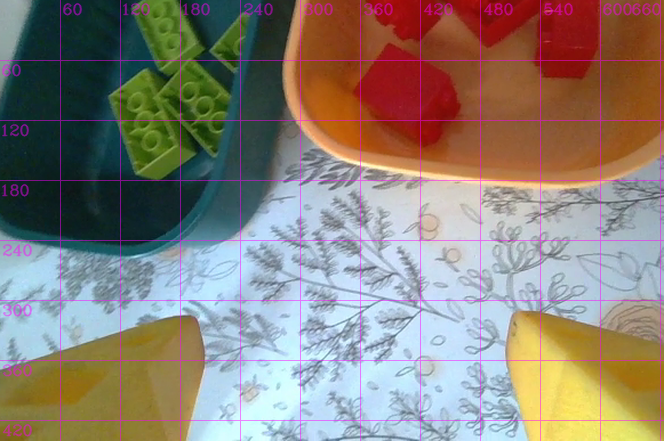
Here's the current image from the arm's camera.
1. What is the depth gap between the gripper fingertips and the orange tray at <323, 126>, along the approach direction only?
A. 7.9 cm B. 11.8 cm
B
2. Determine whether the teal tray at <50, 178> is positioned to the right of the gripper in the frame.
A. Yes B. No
B
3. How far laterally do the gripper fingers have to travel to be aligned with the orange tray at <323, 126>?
Left 1.2 cm
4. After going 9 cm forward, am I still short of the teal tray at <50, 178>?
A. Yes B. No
A
